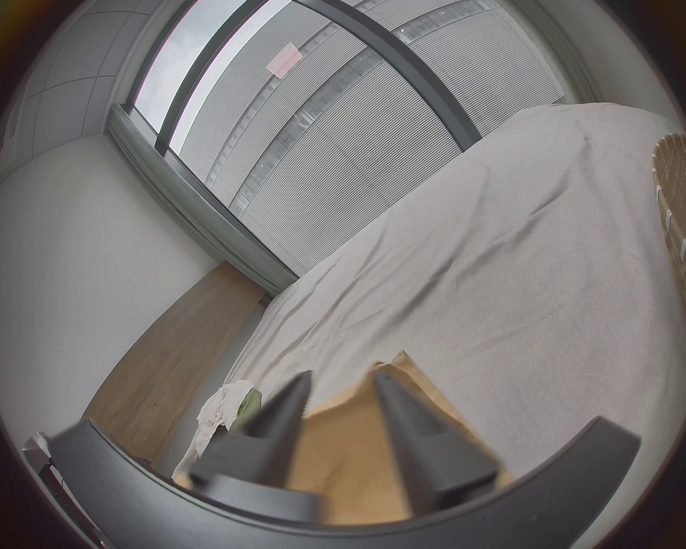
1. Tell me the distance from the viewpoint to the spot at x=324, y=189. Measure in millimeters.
approx. 996 mm
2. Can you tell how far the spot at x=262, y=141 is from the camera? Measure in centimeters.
approx. 87.1 cm
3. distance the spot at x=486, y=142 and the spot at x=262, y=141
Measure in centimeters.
approx. 112.1 cm
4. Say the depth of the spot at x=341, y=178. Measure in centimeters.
approx. 95.2 cm
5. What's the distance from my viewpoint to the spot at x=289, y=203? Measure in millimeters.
approx. 1063 mm
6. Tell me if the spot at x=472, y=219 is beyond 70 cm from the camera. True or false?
false
